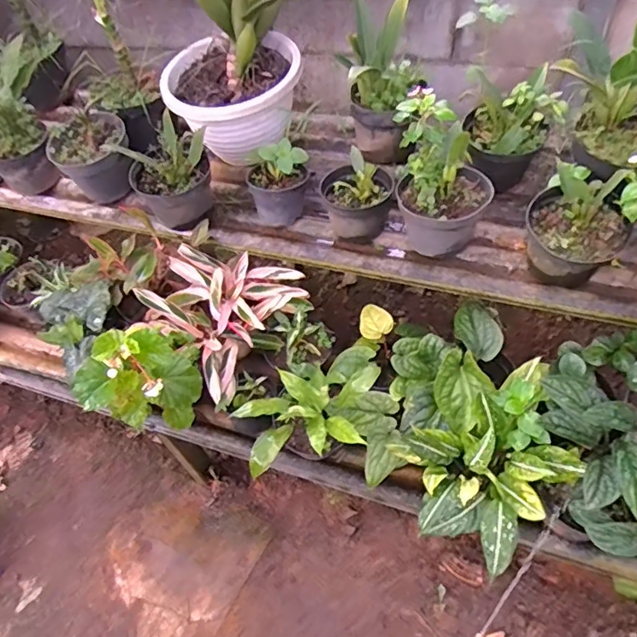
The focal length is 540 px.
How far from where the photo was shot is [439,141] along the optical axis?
1041 millimetres

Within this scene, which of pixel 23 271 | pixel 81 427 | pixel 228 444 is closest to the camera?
pixel 228 444

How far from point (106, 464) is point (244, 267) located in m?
0.937

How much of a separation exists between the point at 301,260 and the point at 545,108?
1.899ft

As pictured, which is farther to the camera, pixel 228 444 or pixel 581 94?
pixel 228 444

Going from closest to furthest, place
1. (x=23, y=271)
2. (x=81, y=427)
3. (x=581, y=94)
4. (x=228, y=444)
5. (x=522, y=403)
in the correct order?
(x=522, y=403)
(x=581, y=94)
(x=228, y=444)
(x=23, y=271)
(x=81, y=427)

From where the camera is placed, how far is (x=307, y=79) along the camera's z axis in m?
1.868

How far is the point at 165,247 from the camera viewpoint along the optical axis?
1.265 metres

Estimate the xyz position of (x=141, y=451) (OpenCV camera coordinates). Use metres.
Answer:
(-0.580, 0.437, 1.726)

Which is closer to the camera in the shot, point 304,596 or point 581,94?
point 581,94

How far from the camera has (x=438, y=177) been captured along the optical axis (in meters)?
1.068

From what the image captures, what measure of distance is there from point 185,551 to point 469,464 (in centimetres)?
93.6

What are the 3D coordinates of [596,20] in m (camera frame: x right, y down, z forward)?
(0.739, -0.794, 1.490)

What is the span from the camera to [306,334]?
1.243 metres

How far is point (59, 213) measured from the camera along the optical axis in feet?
4.426

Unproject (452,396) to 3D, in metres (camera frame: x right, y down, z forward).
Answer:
(0.253, 0.149, 1.030)

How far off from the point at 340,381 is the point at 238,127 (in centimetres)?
62.6

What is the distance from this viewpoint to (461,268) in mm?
1120

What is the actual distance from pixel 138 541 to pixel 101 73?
4.245 feet

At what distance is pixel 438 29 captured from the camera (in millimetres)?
1614

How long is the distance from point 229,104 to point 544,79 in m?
0.675

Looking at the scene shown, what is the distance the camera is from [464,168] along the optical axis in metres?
1.085

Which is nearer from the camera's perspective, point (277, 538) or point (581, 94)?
point (581, 94)
